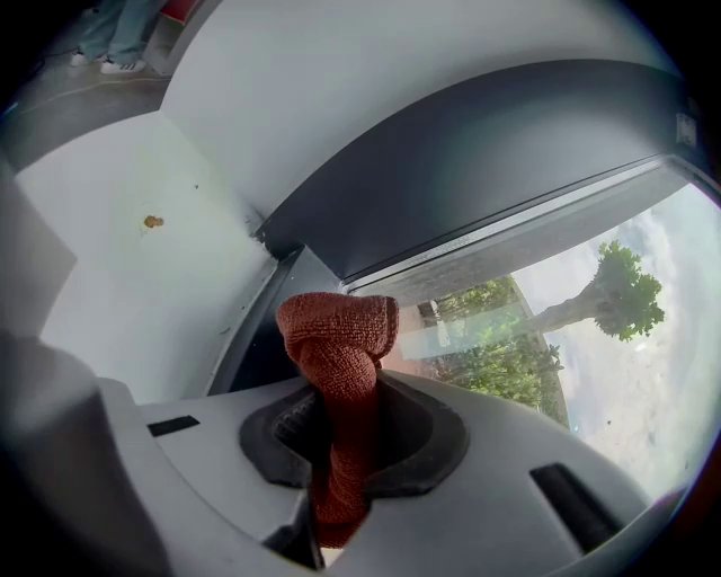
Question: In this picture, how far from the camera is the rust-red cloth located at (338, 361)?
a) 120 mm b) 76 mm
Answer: b

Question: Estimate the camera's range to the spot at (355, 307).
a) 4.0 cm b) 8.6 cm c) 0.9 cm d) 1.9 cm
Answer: b

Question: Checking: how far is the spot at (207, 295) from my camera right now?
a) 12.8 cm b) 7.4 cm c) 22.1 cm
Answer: a

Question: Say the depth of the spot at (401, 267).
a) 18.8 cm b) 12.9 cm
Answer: a

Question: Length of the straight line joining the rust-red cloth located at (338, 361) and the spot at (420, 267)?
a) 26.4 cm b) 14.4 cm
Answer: b

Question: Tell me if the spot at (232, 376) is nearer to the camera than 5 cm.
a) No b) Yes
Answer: a

